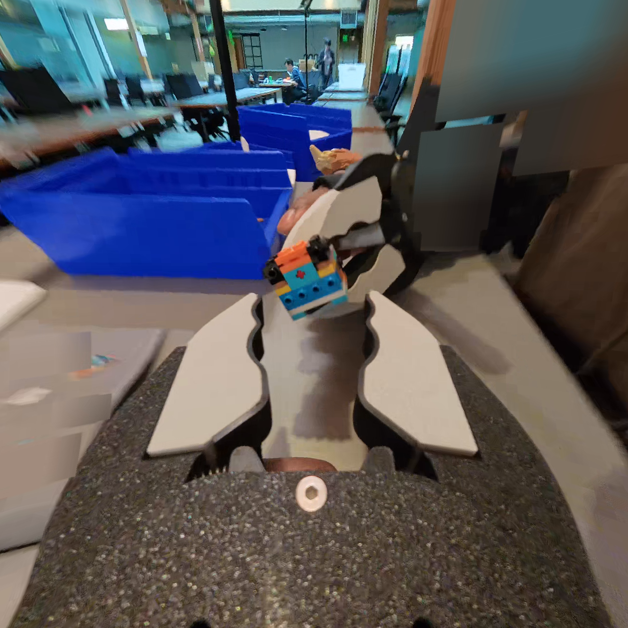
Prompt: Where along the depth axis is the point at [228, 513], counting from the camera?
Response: 4.7 cm.

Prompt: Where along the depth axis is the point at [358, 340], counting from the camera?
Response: 25.8 cm.

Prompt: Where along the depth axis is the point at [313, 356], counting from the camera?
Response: 24.6 cm.

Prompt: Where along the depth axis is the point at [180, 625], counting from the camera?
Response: 3.6 cm.

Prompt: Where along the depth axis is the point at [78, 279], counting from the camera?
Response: 34.2 cm.

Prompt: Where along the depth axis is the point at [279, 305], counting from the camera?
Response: 30.0 cm.

